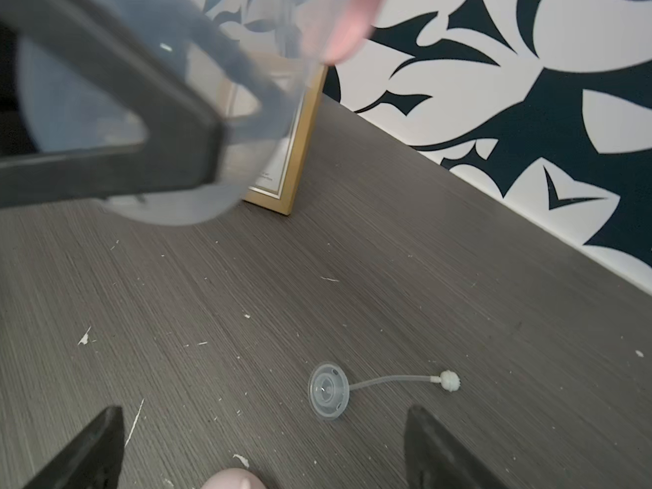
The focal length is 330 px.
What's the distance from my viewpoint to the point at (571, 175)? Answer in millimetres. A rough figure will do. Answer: 550 mm
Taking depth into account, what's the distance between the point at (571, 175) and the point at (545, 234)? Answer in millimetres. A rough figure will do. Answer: 86 mm
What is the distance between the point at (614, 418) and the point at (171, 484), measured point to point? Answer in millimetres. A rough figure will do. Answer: 431 mm
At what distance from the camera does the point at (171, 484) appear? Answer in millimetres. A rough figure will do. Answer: 270 mm
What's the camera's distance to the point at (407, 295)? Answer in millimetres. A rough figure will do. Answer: 441 mm
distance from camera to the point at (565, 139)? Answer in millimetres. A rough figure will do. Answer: 536 mm
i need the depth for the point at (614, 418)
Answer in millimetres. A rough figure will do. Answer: 392 mm
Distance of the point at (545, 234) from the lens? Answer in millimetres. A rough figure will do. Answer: 559 mm
